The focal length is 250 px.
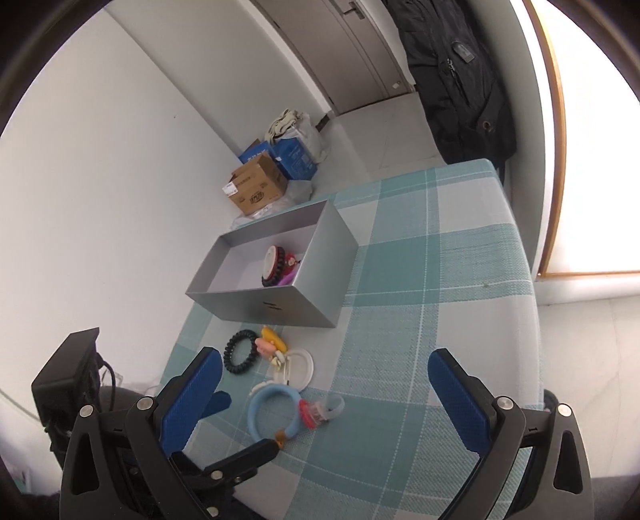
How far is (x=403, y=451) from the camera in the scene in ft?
0.39

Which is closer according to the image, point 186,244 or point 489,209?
point 489,209

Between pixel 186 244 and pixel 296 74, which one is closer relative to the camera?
pixel 186 244

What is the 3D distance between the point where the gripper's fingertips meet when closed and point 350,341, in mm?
65

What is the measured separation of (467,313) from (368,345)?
0.08 m

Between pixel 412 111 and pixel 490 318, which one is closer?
pixel 490 318

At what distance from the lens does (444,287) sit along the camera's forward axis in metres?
0.17

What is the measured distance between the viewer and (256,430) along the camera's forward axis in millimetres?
175

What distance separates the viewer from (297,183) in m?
1.26

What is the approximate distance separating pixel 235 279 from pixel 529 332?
33.4 cm

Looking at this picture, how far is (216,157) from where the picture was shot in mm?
1166

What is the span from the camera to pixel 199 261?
3.655 ft

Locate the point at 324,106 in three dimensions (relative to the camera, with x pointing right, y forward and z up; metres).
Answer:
(-0.017, 2.120, 1.782)

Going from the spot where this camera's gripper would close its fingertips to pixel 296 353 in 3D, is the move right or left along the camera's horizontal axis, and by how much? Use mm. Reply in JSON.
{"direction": "left", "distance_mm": 27}

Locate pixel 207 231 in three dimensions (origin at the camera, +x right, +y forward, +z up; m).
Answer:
(-0.611, 1.145, 0.239)

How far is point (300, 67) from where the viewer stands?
1742 mm

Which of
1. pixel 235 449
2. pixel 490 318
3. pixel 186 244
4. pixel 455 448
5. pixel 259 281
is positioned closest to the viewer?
pixel 455 448

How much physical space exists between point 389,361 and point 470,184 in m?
0.20

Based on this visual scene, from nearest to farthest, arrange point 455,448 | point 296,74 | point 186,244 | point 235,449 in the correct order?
point 455,448
point 235,449
point 186,244
point 296,74

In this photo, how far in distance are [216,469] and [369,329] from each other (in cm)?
14.9

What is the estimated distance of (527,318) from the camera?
0.12 m

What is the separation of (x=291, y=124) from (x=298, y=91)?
97.7cm

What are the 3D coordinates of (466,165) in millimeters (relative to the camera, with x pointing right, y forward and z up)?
(166, 236, 134)

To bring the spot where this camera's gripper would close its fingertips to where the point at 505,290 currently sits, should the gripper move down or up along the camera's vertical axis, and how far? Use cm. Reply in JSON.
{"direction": "up", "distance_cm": 2.8}

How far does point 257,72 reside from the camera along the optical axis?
138.3cm

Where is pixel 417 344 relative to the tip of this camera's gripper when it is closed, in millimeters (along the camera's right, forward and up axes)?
(62, 30, -9)

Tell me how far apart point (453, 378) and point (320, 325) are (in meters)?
0.14
